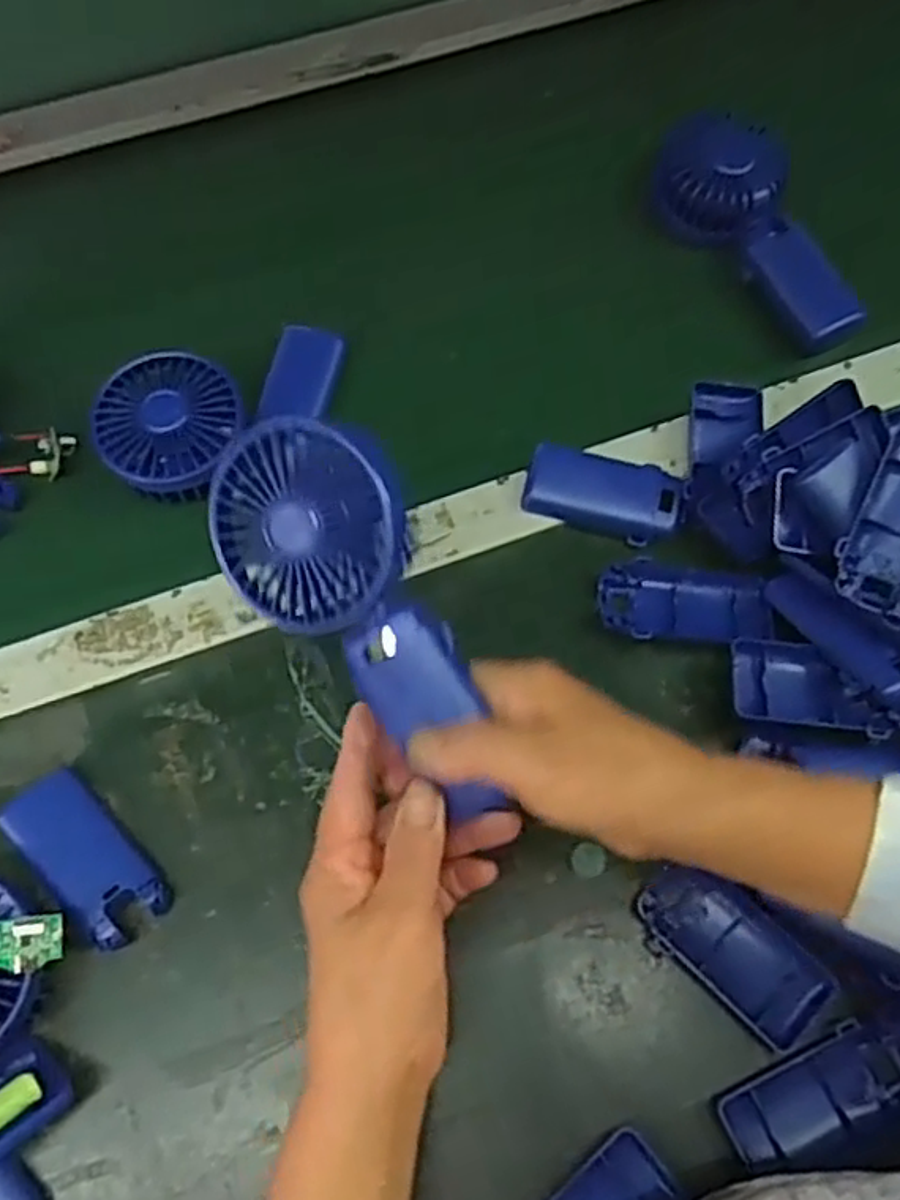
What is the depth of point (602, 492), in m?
0.543
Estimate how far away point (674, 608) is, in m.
0.516
